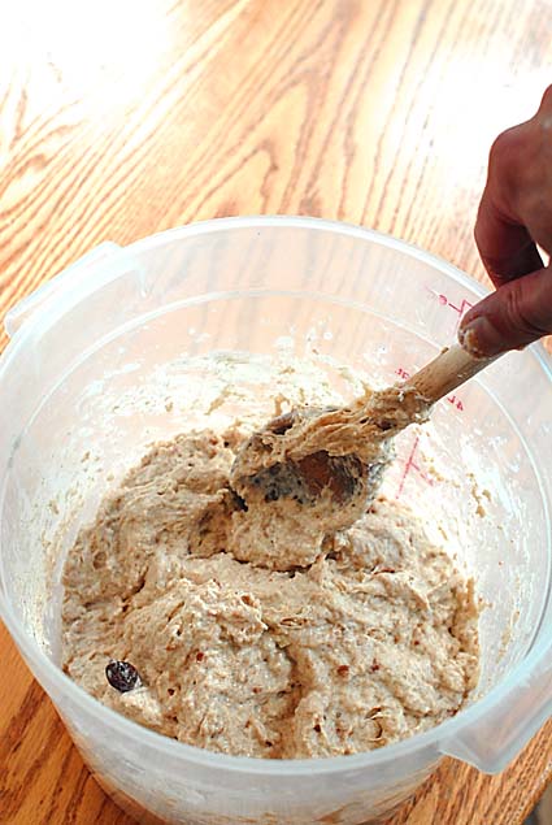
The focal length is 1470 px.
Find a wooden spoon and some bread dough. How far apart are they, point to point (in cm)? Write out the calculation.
Wooden spoon: at (344, 441), depth ~ 69.6 cm
Bread dough: at (265, 617), depth ~ 69.8 cm
Offset across the image ~ 9.2 cm
Depth offset = 69.8 - 69.6 = 0.2 cm
Total distance = sqrt(offset across the image**2 + depth offset**2) = sqrt(9.2**2 + 0.2**2) = 9.2 cm
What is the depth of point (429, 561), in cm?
75.6
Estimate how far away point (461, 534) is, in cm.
77.0
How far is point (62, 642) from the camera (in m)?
0.72
